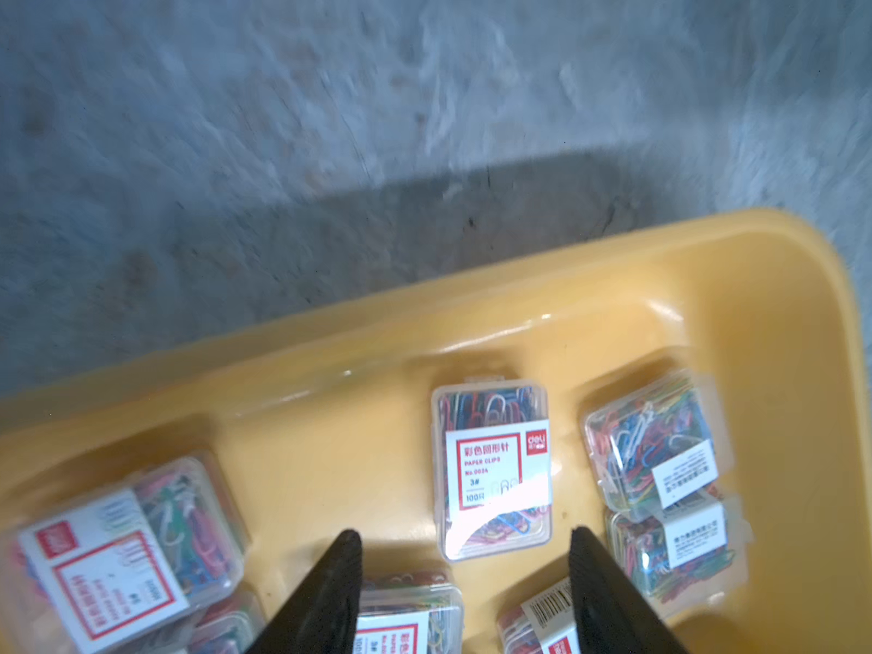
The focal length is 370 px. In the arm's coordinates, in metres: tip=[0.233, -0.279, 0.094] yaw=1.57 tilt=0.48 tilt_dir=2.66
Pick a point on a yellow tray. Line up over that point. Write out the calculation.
Yellow tray: pixel (302, 396)
Going straight down, the gripper lands at: (430, 455)
Gap right in the picture ≈ -0.053 m
Gap up in the picture ≈ 0.023 m
Picture right, in the arm's axes = (cos(yaw), sin(yaw)) = (cos(1.57), sin(1.57)) = (0.001, 1.000)
Picture up, in the arm's axes = (-sin(yaw), cos(yaw)) = (-1.000, 0.001)
Move = gap right * picture right + gap up * picture up = -0.053 * (0.001, 1.000) + 0.023 * (-1.000, 0.001) = (-0.023, -0.053) m
Goal = tip + move = (0.233, -0.279) + (-0.023, -0.053) = (0.210, -0.332) m
Length of the move = sqrt((-0.023)^2 + (-0.053)^2) = 0.058 m
Lined up to begin with (within 0.02 m)? 0.058 >= 0.02, so no
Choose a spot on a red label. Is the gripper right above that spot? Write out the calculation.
Red label: pixel (58, 541)
Going straight down, the gripper lands at: (430, 455)
Gap right in the picture ≈ -0.126 m
Gap up in the picture ≈ -0.015 m
Picture right, in the arm's axes = (cos(yaw), sin(yaw)) = (cos(1.57), sin(1.57)) = (0.001, 1.000)
Picture up, in the arm's axes = (-sin(yaw), cos(yaw)) = (-1.000, 0.001)
Move = gap right * picture right + gap up * picture up = -0.126 * (0.001, 1.000) + (-0.015) * (-1.000, 0.001) = (0.015, -0.126) m
Goal = tip + move = (0.233, -0.279) + (0.015, -0.126) = (0.248, -0.405) m
Length of the move = sqrt(0.015^2 + (-0.126)^2) = 0.127 m
Lined up (within 0.02 m)? 0.127 >= 0.02, so no
